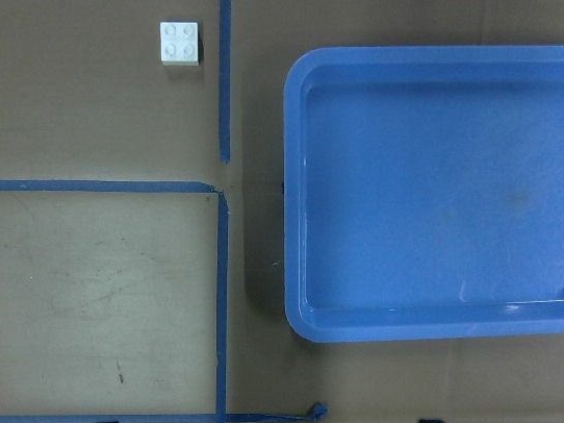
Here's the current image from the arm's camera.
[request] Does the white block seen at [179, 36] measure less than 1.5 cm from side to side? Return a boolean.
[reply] False
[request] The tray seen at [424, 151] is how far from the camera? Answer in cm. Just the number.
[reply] 46.1
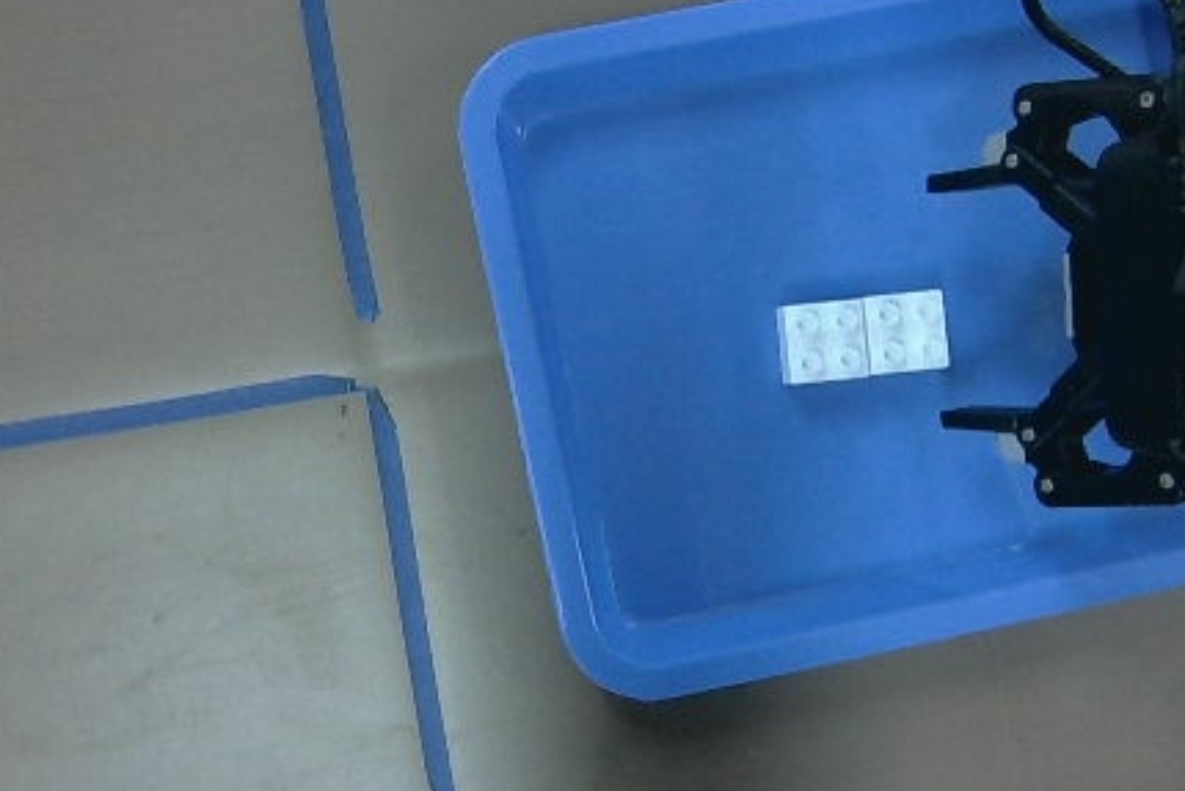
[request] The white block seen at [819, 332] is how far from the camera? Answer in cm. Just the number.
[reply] 51.3
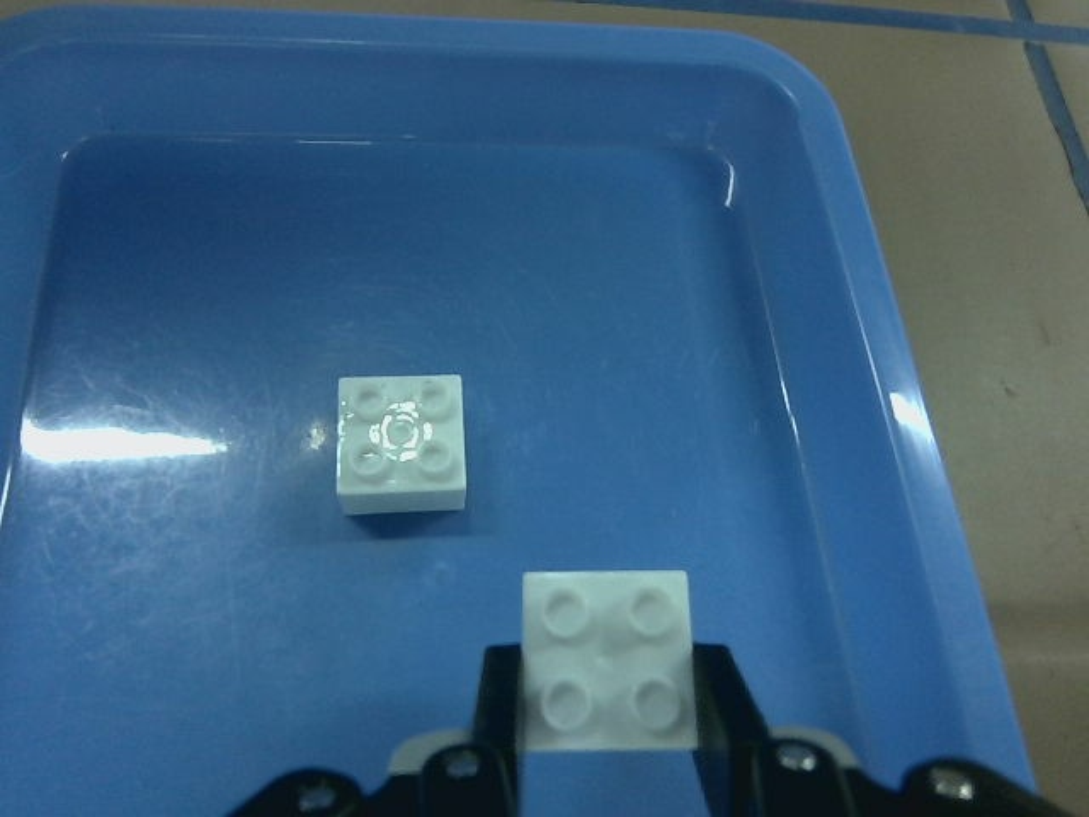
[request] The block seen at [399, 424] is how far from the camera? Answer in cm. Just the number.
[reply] 20.2
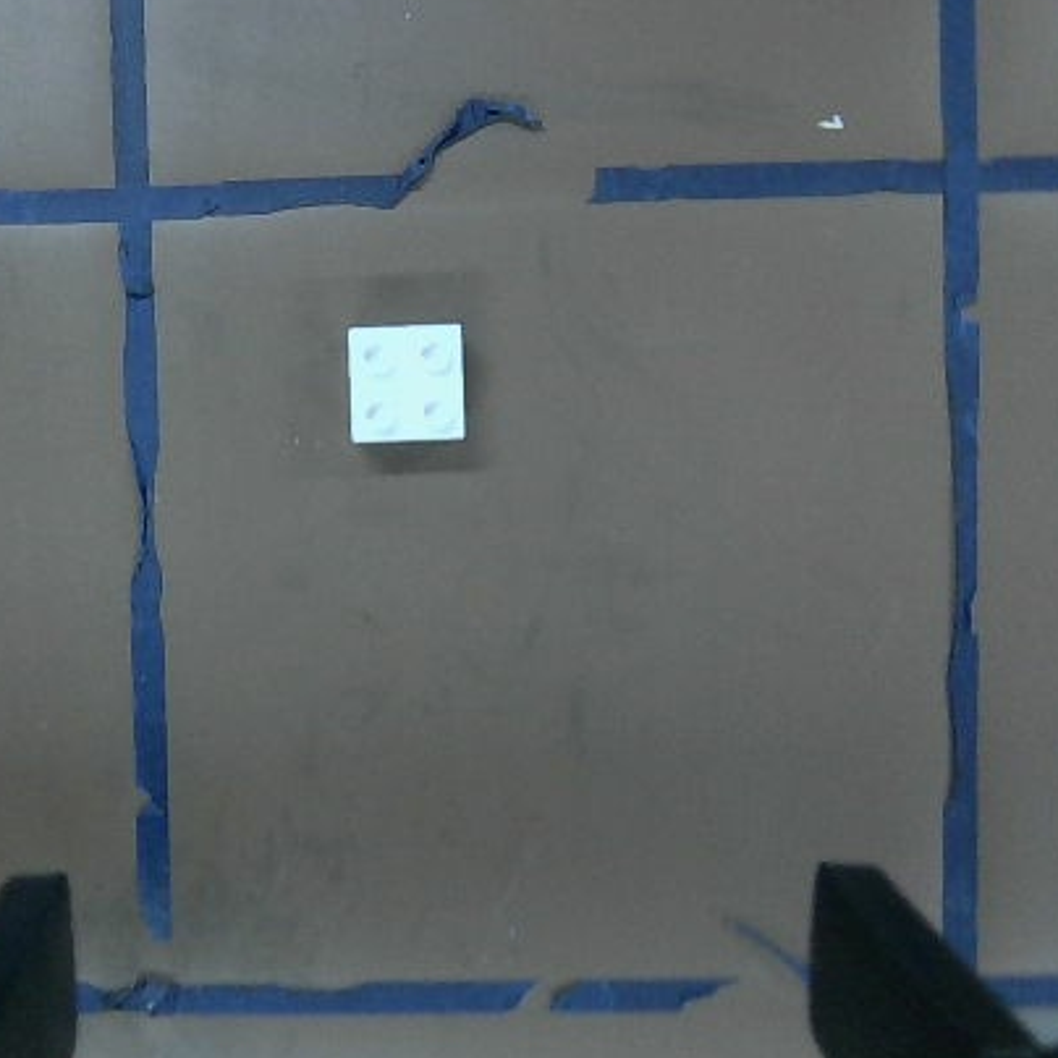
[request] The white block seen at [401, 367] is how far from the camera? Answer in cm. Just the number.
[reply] 33.7
